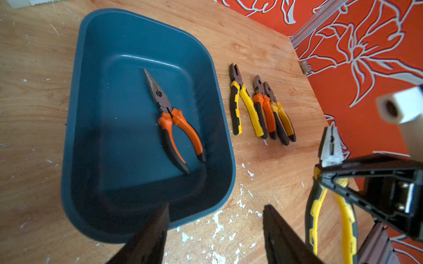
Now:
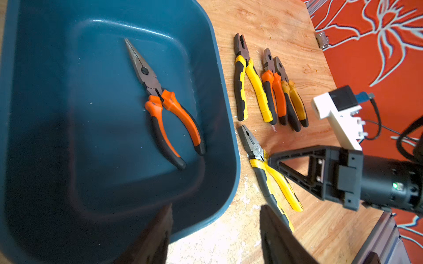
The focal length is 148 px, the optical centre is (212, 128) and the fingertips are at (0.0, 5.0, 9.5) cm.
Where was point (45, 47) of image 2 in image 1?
[91, 77]
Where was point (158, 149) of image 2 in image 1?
[167, 156]
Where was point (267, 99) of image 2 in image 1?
[258, 117]
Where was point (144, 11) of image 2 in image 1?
[159, 48]
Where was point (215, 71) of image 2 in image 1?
[214, 94]
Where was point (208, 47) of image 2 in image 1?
[208, 74]
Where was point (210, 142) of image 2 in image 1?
[211, 152]
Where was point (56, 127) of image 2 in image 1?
[91, 137]
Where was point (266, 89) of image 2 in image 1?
[258, 109]
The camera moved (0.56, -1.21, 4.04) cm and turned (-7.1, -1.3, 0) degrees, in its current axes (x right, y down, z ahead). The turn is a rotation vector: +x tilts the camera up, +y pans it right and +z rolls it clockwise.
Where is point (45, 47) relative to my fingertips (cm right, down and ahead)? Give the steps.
In image 1: (91, 77)
Lens distortion: small
Without the rotation = (91, 77) rotated by (7.1, 1.3, 0) degrees = (90, 57)
Disparity in x = 90 − 45 = 45 px
Pixels from centre = 90 − 212 = -122 px
Depth = (focal length × move right − pixels from centre × move ahead) / disparity = (148 × 0.56 − (-122) × 4.04) / 45 = (82.88 − (-492.88)) / 45 = 575.76 / 45 = 12.8 cm
Right of the camera ≈ -14.6 cm
Down from the camera ≈ -6.6 cm
Offset = (right, down, depth) − fingertips = (-14.6, -6.6, 12.8) − (0.0, 5.0, 9.5) = (-14.6, -11.6, 3.3) cm
Between the fingers? no
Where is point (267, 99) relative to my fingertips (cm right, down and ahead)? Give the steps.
In image 1: (258, 117)
Lens distortion: small
Without the rotation = (258, 117) rotated by (7.1, 1.3, 0) degrees = (263, 98)
Disparity in x = 263 − 267 = -4 px, too small to triangulate
Estimated depth ≈ 29.1 cm
Right of the camera ≈ 10.7 cm
Down from the camera ≈ -5.3 cm
Offset = (right, down, depth) − fingertips = (10.7, -5.3, 29.1) − (0.0, 5.0, 9.5) = (10.7, -10.3, 19.6) cm
Between the fingers? no
